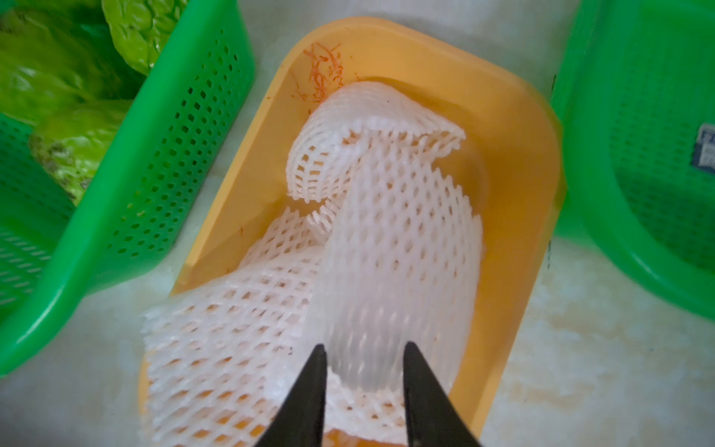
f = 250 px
Question: depth from camera for the surface at (277,186)
In centimeters, please. A rough figure will do. Leave out the unit.
Answer: 17

Question: How far away does the surface at (391,174) sit from the point where this was shot? In centimeters, please. A rough figure will do. Leave out the unit.
Answer: 12

Question: Could you estimate how far the surface at (609,356) is from the camera? In centimeters, please. A rough figure will do. Leave out the unit.
Answer: 18

Question: Seen from the camera, which is farther off, the surface at (223,40) or the surface at (99,214)?
Answer: surface at (223,40)

Question: Guess how far the surface at (106,402) is from the lens. In centimeters, please. A rough figure will do. Leave out the unit.
Answer: 18

